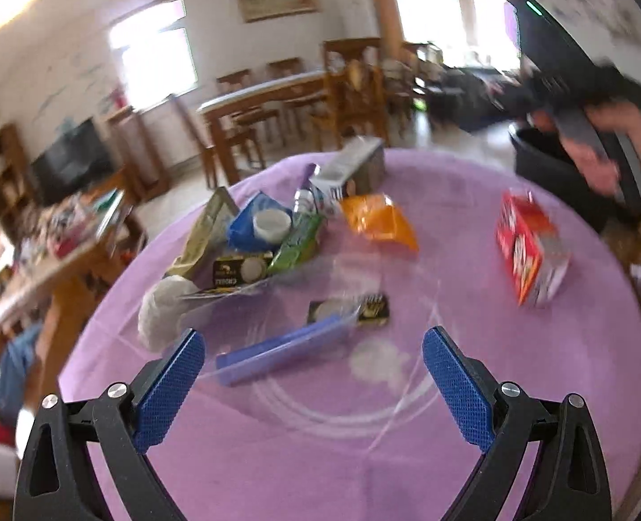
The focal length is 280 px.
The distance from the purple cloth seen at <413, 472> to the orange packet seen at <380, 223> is eight inches.
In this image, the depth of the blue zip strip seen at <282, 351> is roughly seven inches.
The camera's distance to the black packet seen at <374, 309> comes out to eight inches.
